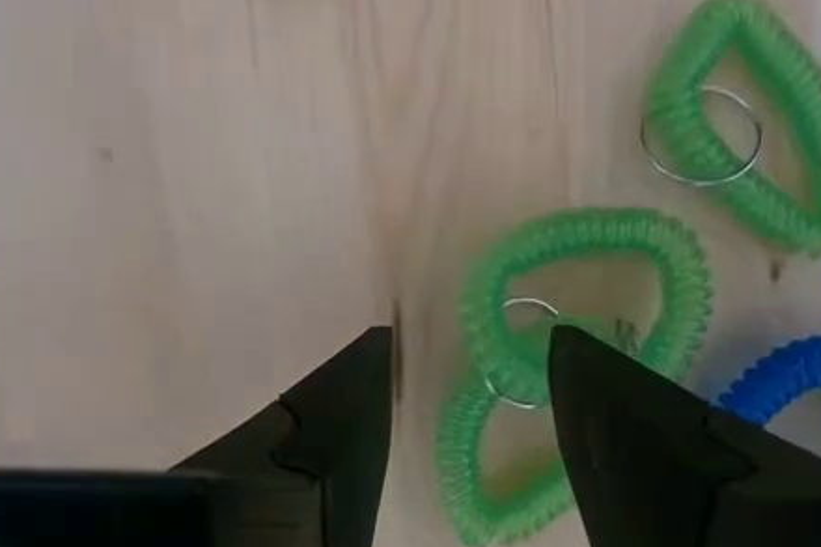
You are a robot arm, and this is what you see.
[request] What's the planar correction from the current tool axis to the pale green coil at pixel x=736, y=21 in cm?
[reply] right 6.2 / up 5.8
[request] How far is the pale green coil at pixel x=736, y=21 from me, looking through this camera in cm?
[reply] 12.9
